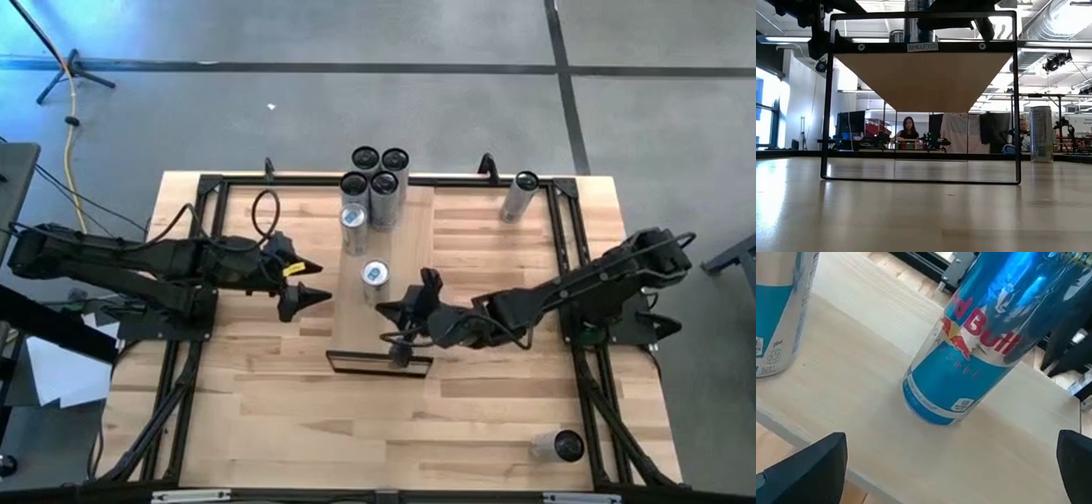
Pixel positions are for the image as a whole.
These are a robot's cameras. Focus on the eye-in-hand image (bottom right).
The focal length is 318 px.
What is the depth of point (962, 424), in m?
0.23
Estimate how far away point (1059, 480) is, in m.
0.24
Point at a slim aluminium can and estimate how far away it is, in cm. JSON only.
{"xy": [996, 322], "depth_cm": 15.2}
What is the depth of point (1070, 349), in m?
0.20
